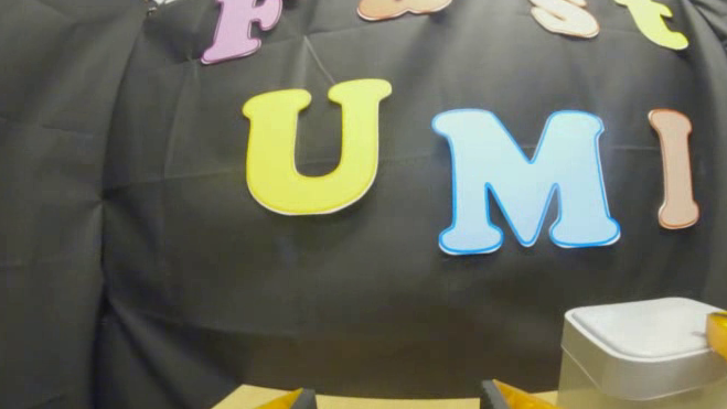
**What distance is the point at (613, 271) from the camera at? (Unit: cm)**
Around 63.1 centimeters

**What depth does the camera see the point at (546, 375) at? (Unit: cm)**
Around 62.3 centimeters

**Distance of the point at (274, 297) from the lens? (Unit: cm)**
Around 74.2 centimeters

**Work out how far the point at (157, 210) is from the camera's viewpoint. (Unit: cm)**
Around 82.3 centimeters

